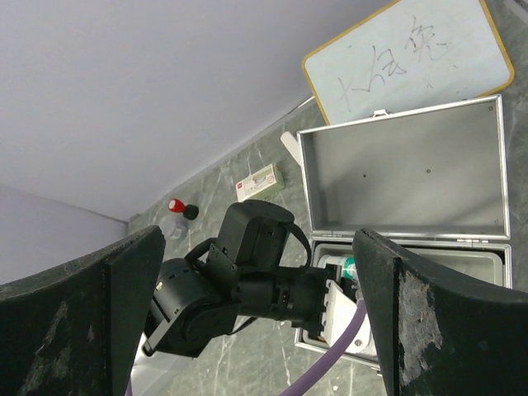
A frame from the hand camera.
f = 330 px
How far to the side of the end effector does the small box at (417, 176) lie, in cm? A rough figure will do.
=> Right 20cm
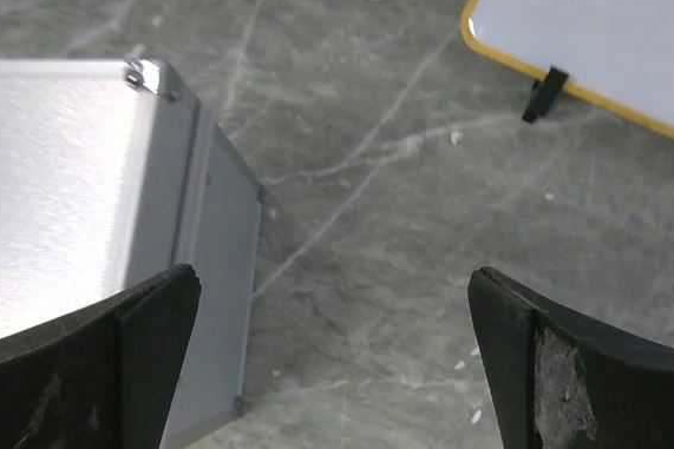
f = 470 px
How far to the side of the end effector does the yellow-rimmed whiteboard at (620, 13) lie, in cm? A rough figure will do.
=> Right 17cm
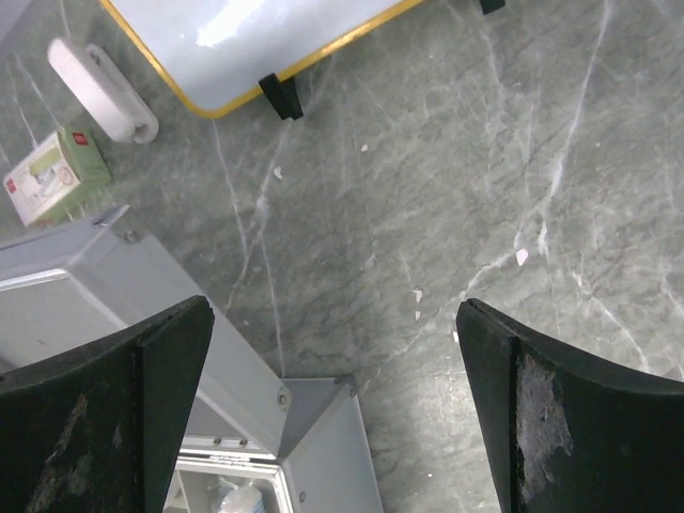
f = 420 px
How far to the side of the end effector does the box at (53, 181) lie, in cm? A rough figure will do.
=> Left 28cm
